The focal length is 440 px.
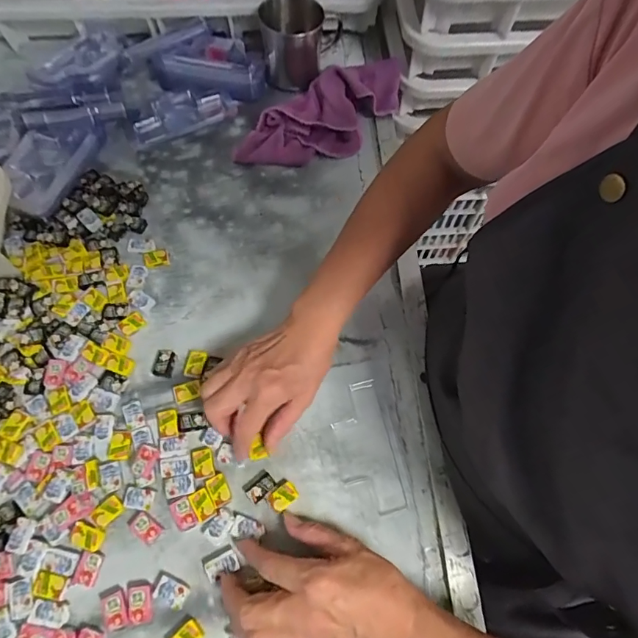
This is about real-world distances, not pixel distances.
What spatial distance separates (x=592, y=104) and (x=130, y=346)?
1.401 feet

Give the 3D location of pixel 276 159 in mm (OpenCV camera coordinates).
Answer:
(-53, -199, 542)

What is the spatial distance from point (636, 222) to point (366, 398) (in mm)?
271

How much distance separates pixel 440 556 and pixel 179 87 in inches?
24.86

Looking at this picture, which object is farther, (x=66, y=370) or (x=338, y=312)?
(x=66, y=370)

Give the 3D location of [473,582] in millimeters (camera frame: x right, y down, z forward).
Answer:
(131, 223, 369)

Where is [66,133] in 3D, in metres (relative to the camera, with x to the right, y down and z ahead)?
(-0.305, -0.224, 0.527)

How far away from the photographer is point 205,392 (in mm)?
385

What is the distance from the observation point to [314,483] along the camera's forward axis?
40.2 cm

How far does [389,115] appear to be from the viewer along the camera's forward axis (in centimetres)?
58.3

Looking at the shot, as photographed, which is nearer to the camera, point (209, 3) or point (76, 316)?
point (76, 316)

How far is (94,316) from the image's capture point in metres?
0.455

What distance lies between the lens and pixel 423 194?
0.395 m

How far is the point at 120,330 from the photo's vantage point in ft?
1.475

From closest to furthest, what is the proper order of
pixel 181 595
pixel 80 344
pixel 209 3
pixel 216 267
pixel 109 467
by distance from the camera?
pixel 181 595 < pixel 109 467 < pixel 80 344 < pixel 216 267 < pixel 209 3

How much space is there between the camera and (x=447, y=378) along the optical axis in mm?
384

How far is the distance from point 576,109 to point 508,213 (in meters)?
0.068

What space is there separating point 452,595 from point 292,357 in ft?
0.793

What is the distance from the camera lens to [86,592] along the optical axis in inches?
14.19

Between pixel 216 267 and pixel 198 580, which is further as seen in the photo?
pixel 216 267

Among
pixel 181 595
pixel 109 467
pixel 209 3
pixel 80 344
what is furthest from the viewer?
pixel 209 3

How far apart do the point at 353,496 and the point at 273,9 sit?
594 millimetres

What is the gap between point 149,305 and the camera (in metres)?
0.464
